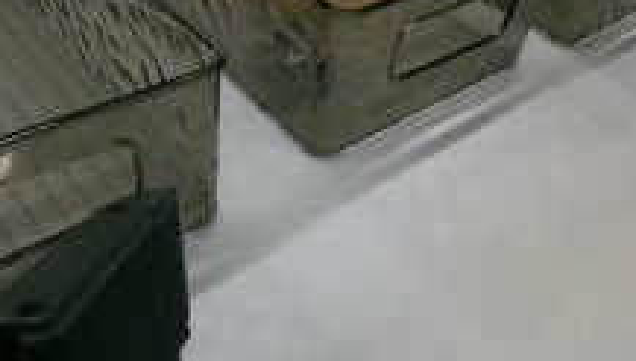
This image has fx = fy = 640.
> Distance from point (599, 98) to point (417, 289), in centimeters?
It comes to 17.9 centimeters.
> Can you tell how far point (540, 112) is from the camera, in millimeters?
Estimated at 327 millimeters.
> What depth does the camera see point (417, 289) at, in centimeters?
Close to 24.2 centimeters.
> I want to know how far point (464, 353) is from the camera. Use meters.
It's 0.224 meters away.
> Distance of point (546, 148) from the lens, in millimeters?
It's 307 millimeters away.
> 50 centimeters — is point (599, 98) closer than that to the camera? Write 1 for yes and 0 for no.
1
